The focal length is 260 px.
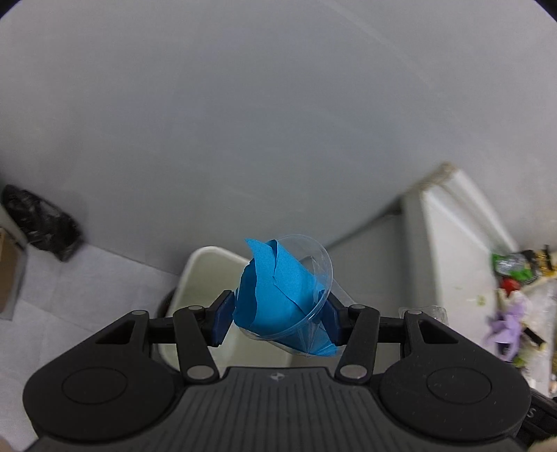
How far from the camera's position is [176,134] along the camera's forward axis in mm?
324

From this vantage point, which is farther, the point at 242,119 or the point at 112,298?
the point at 112,298

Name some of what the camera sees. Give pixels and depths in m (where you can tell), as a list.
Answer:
- purple scrap (504, 327)
- white waste bin (202, 278)
- black bag (41, 222)
- cardboard box (8, 274)
- white table (452, 243): 0.328 m

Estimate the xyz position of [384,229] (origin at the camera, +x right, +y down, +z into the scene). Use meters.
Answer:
(0.185, -0.005, 0.412)

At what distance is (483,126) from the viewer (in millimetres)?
226

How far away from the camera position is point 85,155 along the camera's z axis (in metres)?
0.370

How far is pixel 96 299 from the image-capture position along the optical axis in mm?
671

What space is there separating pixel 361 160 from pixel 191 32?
0.266 metres

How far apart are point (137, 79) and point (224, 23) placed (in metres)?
0.133

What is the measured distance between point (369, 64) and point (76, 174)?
566 millimetres

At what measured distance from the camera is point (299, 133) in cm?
30.5

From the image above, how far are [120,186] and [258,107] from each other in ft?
1.116

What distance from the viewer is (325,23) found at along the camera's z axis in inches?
7.05

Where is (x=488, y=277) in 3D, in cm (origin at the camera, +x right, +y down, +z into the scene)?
(43.5, 9.1, 38.7)

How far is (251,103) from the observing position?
0.895ft

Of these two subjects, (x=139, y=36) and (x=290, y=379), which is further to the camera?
(x=139, y=36)

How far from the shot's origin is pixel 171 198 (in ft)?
1.521

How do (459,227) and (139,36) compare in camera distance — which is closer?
(139,36)
